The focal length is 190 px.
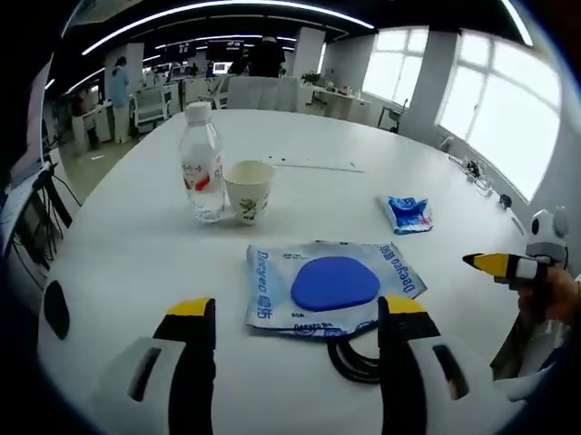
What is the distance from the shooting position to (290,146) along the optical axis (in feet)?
1.76

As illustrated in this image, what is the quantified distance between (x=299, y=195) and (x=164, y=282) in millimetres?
275

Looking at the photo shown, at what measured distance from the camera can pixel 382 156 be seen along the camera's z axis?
0.63 metres

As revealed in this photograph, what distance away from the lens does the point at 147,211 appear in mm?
267

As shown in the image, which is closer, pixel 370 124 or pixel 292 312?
pixel 292 312

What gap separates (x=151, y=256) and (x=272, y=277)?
18.1 centimetres

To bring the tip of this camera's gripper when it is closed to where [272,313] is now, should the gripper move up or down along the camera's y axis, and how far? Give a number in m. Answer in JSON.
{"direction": "down", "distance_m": 0.050}

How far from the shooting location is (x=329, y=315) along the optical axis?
0.18m

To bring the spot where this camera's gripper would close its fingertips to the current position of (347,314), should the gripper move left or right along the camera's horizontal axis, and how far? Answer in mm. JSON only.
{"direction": "right", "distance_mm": 58}

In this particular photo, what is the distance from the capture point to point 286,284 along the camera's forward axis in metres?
0.21

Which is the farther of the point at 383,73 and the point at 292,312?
the point at 383,73

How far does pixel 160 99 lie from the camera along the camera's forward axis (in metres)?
1.75

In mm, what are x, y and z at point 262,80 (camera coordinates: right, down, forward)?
(-204, -814, 930)

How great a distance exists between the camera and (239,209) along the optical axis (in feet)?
0.86

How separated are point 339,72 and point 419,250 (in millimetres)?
5912

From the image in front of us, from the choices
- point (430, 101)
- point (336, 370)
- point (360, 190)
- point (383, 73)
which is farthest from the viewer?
point (383, 73)

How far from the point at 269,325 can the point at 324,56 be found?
21.645 ft

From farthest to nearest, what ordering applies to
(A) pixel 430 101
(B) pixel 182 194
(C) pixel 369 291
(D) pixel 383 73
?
(D) pixel 383 73 → (A) pixel 430 101 → (B) pixel 182 194 → (C) pixel 369 291

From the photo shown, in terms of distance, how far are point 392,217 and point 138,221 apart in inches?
18.32

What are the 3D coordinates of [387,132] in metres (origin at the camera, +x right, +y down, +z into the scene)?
(0.542, -0.497, 0.982)

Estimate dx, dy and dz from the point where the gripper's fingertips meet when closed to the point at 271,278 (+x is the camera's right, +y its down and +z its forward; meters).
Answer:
(-0.026, 0.022, 0.086)

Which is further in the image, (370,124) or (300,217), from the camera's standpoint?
(370,124)

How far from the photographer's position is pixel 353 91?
304.7 centimetres

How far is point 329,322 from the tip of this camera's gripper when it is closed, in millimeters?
89

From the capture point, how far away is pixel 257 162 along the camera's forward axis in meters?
0.28

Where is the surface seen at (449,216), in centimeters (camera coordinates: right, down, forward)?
(44.4, 0.2, 42.5)

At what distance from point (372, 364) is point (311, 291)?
0.382 feet
